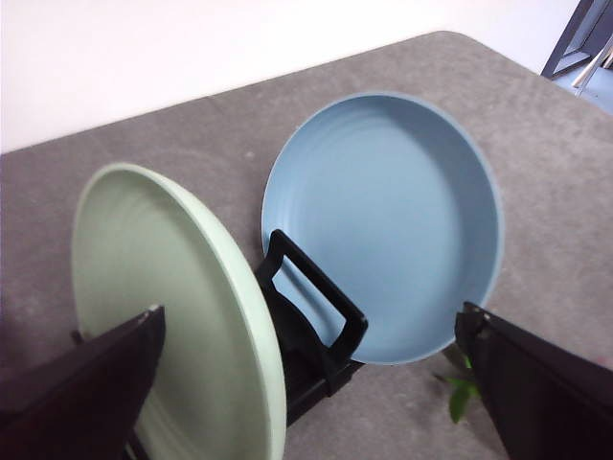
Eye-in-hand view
**Question:** Find the distance between the spot at pixel (174, 406) and the camera. Answer in cm.
**Answer:** 7.8

**Question:** Checking: how far is the green plate at pixel (164, 288) from my camera right now (cm)?
**Answer:** 24.4

**Question:** please estimate depth for the rack at pixel (351, 337)
Answer in cm.
**Answer:** 31.9

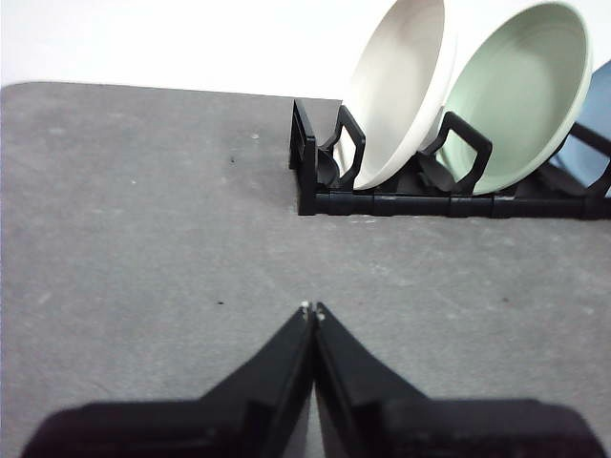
**Question:** Find the distance between the spot at pixel (505, 251) and the camera. Answer in cm.
**Answer:** 40.4

**Question:** Checking: how far is the spot at pixel (575, 97) from my camera right now (cm)?
**Answer:** 36.9

**Question:** please estimate depth for the rack at pixel (450, 202)
Answer in cm.
**Answer:** 44.4

